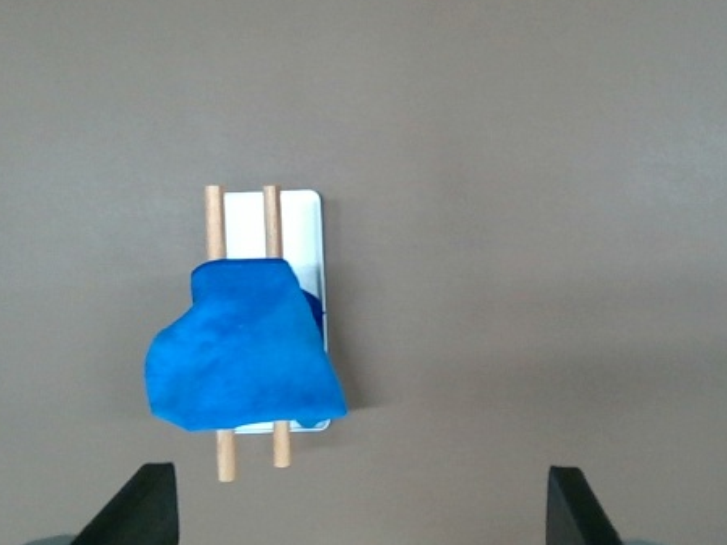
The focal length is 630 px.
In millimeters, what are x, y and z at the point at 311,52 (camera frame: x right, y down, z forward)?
(-51, -220, 626)

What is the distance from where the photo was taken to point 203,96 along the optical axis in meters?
0.633

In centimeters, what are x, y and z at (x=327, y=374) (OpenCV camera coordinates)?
(-3.0, 8.9, 55.1)

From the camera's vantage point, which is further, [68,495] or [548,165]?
[68,495]

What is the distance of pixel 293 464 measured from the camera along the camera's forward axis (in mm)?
651

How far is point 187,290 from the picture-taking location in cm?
64.6

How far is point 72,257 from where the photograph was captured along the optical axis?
649mm

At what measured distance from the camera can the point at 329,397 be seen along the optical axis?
0.545 meters

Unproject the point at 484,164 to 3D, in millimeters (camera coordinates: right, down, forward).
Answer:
(123, -109, 625)

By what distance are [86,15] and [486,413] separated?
1.859 ft

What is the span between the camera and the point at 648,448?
2.077 ft

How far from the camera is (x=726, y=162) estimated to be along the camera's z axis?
0.614 m

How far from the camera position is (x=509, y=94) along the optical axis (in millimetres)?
620

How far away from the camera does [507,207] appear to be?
626mm

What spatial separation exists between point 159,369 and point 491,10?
0.460 m

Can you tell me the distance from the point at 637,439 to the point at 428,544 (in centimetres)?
24.3

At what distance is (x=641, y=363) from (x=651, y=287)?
0.259 ft

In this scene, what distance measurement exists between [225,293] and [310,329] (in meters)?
0.084

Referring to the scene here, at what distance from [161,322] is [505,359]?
1.156 ft

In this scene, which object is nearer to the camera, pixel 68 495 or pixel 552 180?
pixel 552 180
